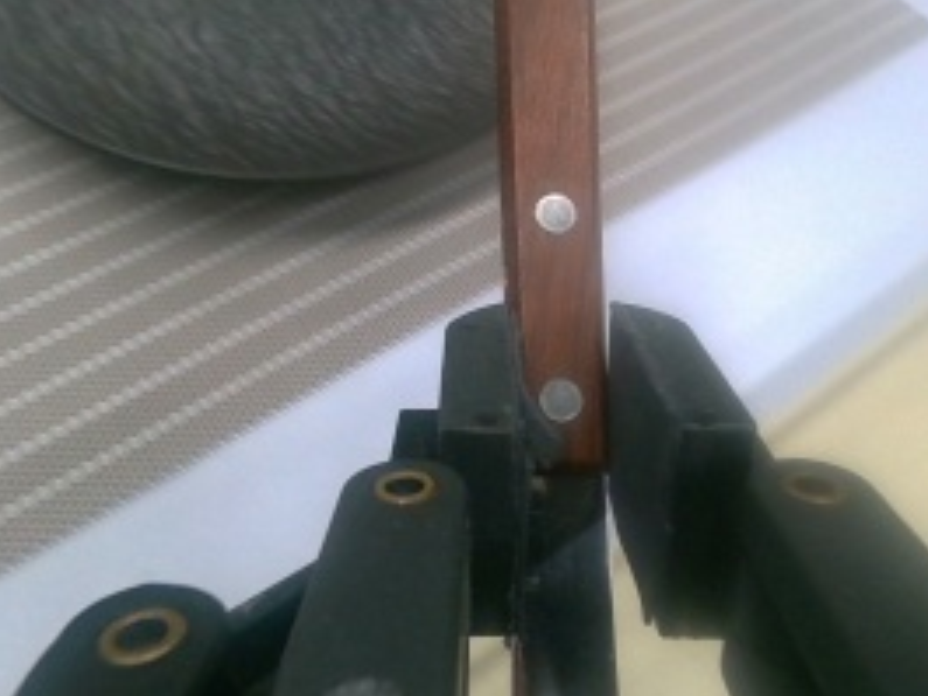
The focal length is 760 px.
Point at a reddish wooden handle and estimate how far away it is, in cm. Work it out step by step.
Pixel: (548, 106)
Edge pixels: (502, 208), (596, 204)
Span in pixels = √((596 − 502)² + (208 − 204)²) = 94 px
Physical span ≈ 1.3 cm
Distance = focal length × physical span / span in pixels = 760 × 1.3 / 94 = 10.5 cm
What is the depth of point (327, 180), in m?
0.234
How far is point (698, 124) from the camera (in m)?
0.270
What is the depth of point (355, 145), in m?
0.221
